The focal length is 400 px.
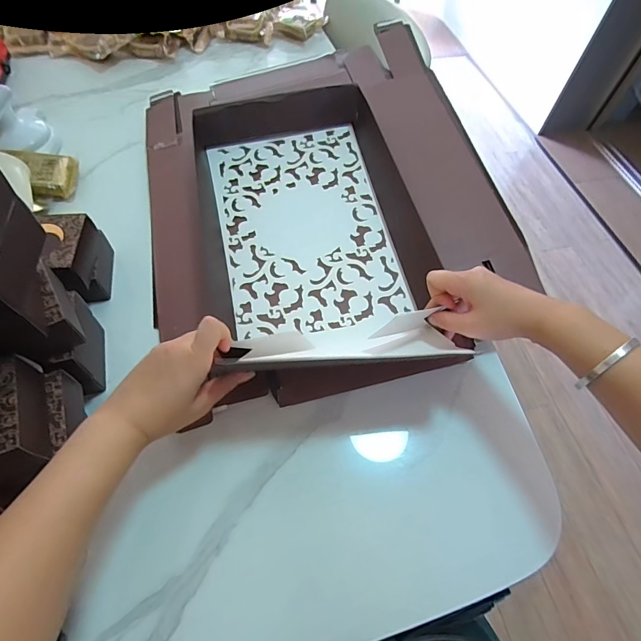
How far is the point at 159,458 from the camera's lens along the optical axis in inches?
16.61

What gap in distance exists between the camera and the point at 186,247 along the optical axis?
56.3cm

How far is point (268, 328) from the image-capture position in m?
0.49

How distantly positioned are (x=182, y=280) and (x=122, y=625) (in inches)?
14.76

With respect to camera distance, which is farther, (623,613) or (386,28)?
(623,613)

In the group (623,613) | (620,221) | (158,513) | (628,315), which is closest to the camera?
(158,513)

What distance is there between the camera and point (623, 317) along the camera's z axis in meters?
1.42

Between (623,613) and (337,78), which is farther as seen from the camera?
(623,613)

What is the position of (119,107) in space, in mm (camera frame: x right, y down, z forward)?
(-379, -401, 749)

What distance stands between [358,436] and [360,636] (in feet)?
0.60

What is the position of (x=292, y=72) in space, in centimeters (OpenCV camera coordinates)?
(-5.3, -46.4, 74.5)

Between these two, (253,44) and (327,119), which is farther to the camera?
(253,44)

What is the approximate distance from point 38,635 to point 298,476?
246mm

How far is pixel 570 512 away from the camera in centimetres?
109.8

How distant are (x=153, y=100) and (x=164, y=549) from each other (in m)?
0.76

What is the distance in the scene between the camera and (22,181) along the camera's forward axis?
0.55 metres

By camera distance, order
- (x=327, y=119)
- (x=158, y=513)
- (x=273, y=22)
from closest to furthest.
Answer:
(x=158, y=513) < (x=327, y=119) < (x=273, y=22)

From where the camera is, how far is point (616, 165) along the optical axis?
1810 mm

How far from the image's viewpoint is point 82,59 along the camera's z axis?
82.3 centimetres

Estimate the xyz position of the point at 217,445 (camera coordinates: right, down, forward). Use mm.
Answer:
(-112, 135, 432)

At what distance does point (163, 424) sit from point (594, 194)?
2037 millimetres

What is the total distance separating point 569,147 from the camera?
187.8 cm

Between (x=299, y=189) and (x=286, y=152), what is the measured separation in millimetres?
81
